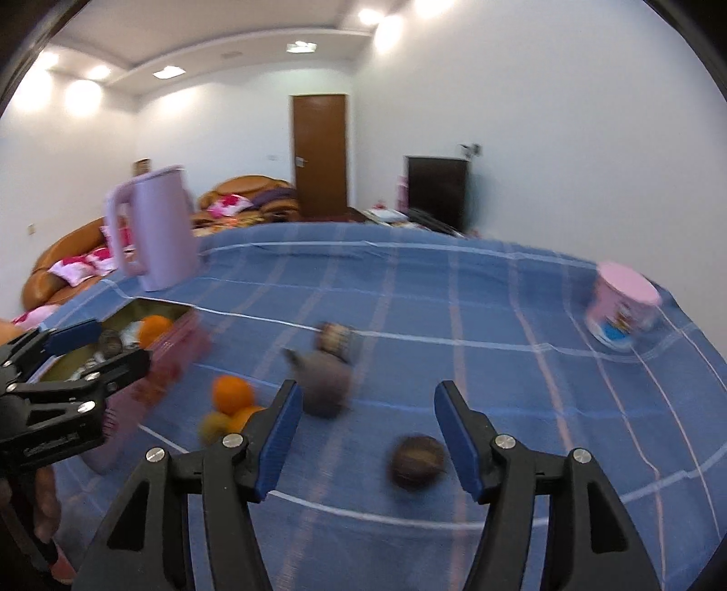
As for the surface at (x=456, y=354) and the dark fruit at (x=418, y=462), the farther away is the surface at (x=456, y=354).
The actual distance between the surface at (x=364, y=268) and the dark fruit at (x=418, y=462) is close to 30 cm.
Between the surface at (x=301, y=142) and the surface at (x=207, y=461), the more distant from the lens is the surface at (x=301, y=142).
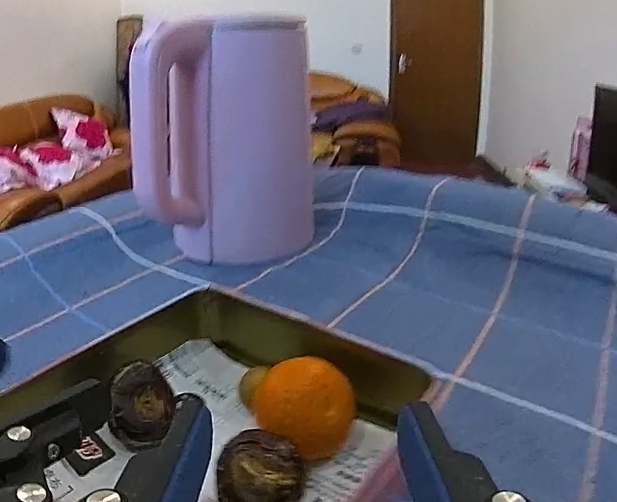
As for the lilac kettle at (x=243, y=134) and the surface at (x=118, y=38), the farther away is the surface at (x=118, y=38).
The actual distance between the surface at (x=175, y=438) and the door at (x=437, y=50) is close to 437 cm.
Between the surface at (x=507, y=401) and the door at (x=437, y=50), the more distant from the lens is the door at (x=437, y=50).
